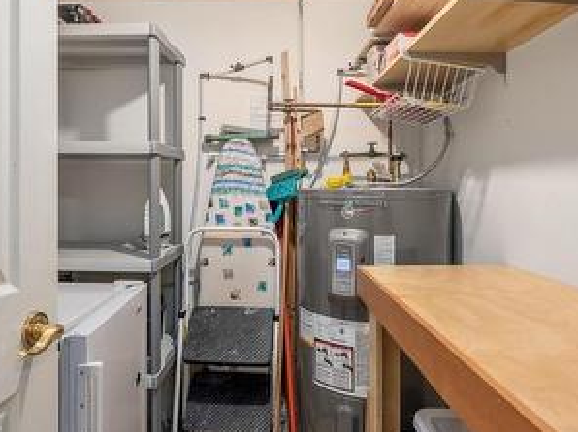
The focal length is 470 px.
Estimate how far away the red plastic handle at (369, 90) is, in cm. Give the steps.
Edges: (344, 81), (391, 99)
Physical span ≈ 19.6 cm
Span in the image = √((391 − 344)² + (99 − 81)²) = 50 px
Distance = focal length × physical span / span in the image = 470 × 19.6 / 50 = 184.2 cm
